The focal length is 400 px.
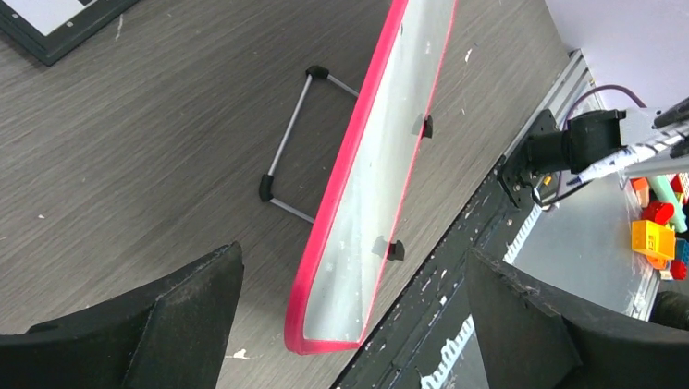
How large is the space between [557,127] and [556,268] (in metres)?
0.248

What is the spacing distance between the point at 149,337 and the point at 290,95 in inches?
13.90

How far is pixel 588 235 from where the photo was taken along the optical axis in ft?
2.428

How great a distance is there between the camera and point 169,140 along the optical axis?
341 millimetres

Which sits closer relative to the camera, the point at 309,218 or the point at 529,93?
the point at 309,218

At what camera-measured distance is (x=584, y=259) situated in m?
0.722

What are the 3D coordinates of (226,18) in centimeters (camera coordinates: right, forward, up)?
(-11.0, 38.0, 16.5)

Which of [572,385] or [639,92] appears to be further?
[639,92]

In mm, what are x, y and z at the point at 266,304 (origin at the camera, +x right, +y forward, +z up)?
(-73, 375, -104)

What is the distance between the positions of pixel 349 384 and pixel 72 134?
1.118 feet

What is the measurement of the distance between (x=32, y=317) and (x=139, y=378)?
0.270m

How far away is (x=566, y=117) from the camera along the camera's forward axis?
73.4 cm

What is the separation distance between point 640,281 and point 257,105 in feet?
3.046

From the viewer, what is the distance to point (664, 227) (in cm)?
84.7

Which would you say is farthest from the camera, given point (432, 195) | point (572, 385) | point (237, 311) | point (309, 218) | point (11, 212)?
point (432, 195)

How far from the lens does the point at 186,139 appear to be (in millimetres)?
349

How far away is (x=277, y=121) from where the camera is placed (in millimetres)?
400

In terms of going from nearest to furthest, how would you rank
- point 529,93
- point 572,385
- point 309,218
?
point 572,385 < point 309,218 < point 529,93

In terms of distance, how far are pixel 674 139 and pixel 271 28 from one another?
0.348 metres

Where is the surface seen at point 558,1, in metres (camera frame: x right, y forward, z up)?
(0.411, 0.758, 0.372)

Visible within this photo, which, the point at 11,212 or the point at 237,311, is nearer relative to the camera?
the point at 11,212

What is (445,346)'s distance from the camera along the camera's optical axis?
0.497m

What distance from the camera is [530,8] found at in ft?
2.285
